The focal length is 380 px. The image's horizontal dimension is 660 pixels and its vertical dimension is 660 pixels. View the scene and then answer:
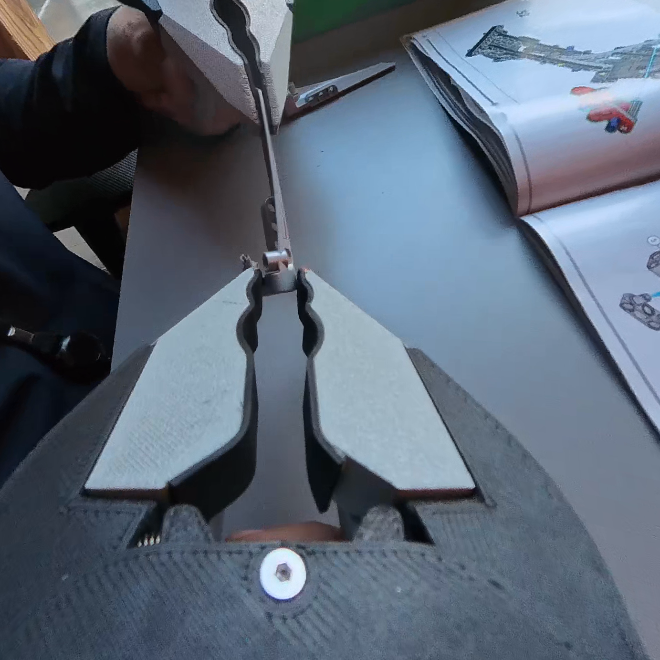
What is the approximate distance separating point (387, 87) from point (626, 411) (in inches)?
9.36

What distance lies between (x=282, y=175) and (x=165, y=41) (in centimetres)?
10.2

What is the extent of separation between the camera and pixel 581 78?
20.6 centimetres

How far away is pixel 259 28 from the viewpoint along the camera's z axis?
0.155 metres

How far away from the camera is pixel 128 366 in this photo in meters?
0.084

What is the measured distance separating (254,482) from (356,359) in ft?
0.314

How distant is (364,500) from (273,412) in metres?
0.108

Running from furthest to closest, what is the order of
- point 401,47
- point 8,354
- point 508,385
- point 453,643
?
point 401,47 → point 8,354 → point 508,385 → point 453,643

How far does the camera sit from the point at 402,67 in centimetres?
27.5

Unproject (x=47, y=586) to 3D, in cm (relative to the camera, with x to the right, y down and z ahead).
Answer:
(-3.8, 3.4, 4.9)

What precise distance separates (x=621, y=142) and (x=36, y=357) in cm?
34.5

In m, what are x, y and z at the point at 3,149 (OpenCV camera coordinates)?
(-0.279, -0.154, 0.285)

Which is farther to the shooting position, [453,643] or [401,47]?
[401,47]

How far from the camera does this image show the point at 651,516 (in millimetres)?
141

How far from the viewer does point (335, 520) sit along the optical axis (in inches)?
5.94

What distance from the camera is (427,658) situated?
4.7 cm

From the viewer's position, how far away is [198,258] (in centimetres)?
22.3

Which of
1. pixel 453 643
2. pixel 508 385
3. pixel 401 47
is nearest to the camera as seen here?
pixel 453 643

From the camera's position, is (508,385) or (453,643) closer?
(453,643)

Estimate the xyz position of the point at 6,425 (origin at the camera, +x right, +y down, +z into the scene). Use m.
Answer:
(-0.196, 0.058, 0.211)

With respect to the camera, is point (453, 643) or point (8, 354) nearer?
point (453, 643)

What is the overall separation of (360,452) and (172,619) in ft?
0.125

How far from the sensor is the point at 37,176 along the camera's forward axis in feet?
1.034
